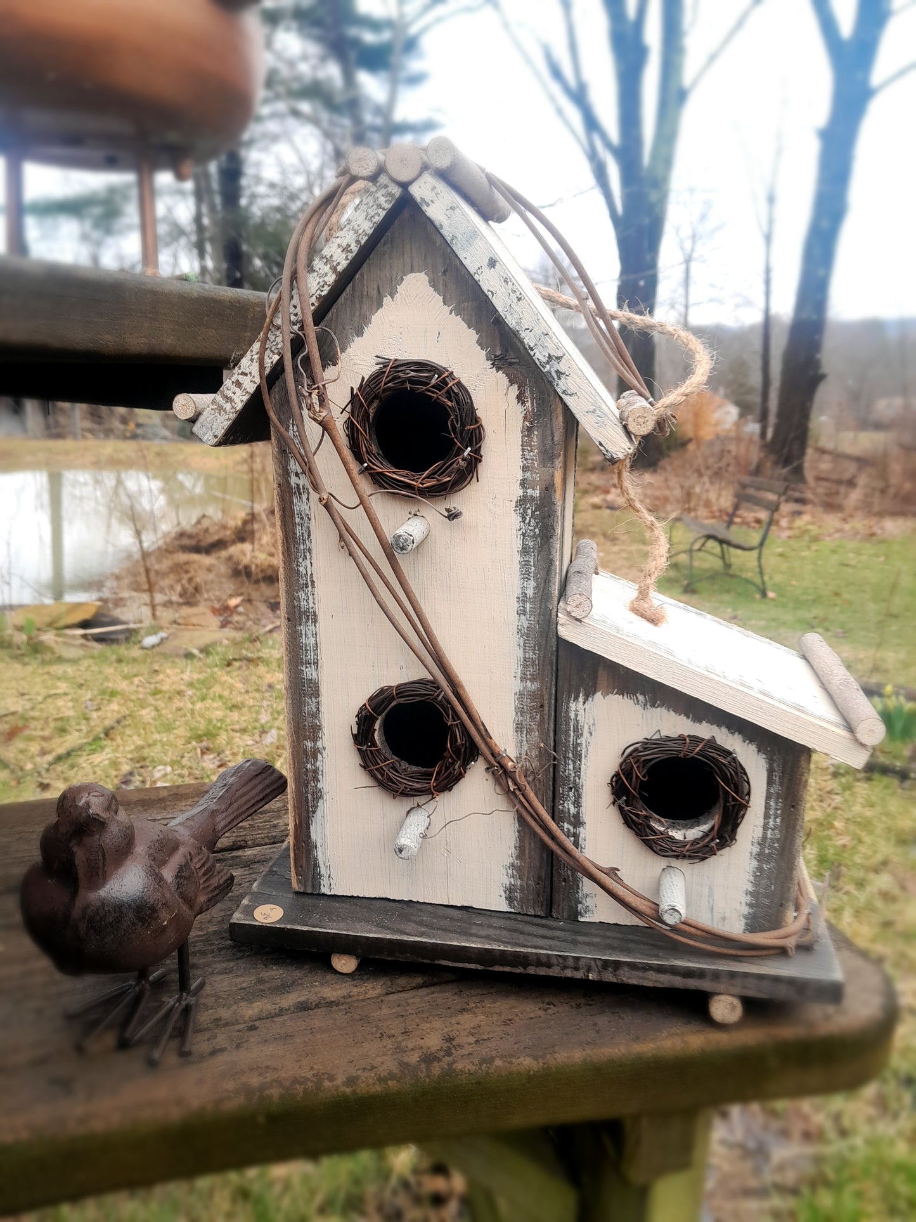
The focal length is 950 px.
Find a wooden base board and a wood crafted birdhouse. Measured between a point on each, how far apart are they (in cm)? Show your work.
Wooden base board: at (518, 941), depth ≈ 37.2 cm
Wood crafted birdhouse: at (495, 605), depth ≈ 36.5 cm
Difference across the image ≈ 13.2 cm
Depth difference = 37.2 - 36.5 = 0.7 cm
Total distance = sqrt(difference across the image^2 + depth difference^2) = sqrt(13.2^2 + 0.7^2) = 13.2 cm
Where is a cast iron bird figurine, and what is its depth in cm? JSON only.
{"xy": [137, 892], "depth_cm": 32.2}
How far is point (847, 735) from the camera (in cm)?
34.2
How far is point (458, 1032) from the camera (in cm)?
35.1
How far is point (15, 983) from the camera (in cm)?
29.6
